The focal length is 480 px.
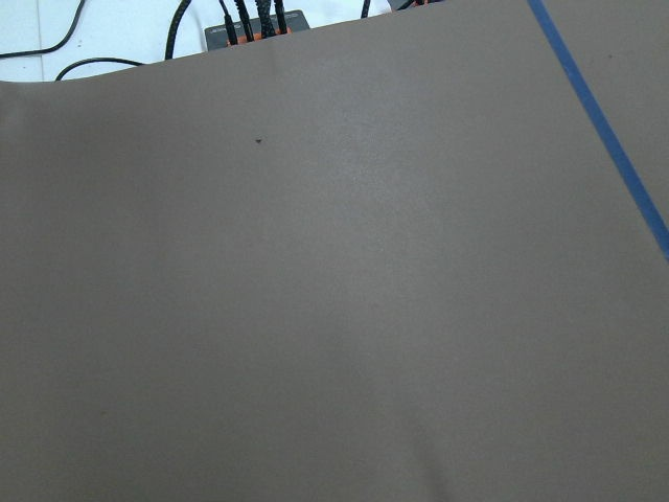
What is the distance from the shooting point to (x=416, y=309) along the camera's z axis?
26.7 cm

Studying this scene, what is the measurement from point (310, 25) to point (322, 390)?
0.363 meters

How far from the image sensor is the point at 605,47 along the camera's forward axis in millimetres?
336

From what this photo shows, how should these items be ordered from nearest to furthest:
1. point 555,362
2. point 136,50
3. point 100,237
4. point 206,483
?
point 206,483 < point 555,362 < point 100,237 < point 136,50

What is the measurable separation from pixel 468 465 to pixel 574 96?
0.242 m

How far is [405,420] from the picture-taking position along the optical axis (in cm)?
24.6

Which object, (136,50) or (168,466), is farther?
(136,50)

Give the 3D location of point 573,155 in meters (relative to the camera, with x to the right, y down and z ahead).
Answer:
(0.149, -0.059, 0.304)

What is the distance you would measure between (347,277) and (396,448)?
0.092m

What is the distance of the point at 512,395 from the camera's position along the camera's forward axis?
25.1 cm

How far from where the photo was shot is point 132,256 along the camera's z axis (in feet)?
0.906

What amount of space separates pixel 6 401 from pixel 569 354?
0.295m

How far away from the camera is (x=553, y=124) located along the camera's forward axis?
0.312 metres

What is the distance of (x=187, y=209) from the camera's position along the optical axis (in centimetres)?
28.8

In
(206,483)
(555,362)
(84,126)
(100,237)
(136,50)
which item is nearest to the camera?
(206,483)

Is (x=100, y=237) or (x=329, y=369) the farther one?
(x=100, y=237)

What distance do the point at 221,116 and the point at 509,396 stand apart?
9.39 inches

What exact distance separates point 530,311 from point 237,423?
0.168 meters

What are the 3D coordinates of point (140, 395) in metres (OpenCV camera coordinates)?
(-0.101, 0.075, 0.249)

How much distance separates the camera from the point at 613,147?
30.6 centimetres

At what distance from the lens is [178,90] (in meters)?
0.318

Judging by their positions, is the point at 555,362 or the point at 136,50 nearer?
the point at 555,362

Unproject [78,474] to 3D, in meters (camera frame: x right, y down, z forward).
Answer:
(-0.125, 0.110, 0.235)
